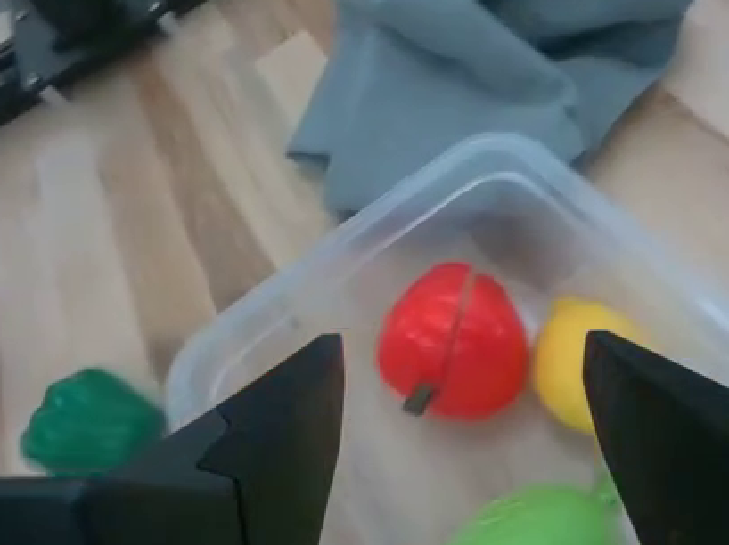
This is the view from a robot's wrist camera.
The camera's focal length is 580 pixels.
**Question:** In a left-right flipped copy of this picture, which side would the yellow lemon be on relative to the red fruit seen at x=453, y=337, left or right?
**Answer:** left

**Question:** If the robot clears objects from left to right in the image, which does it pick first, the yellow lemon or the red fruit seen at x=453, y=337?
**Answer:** the red fruit

